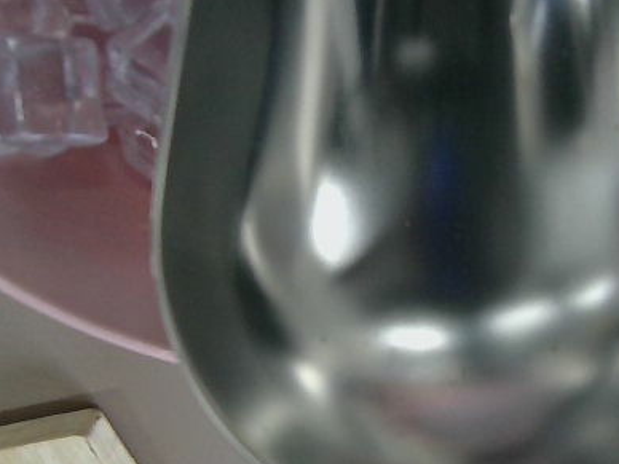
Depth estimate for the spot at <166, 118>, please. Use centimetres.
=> 9.6 centimetres
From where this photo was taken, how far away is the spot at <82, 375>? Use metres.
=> 0.299 metres
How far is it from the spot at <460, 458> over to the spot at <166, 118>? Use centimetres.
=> 5.5 centimetres
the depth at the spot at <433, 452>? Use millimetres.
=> 78 millimetres
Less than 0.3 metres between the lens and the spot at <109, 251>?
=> yes
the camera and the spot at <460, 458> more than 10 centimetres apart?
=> no
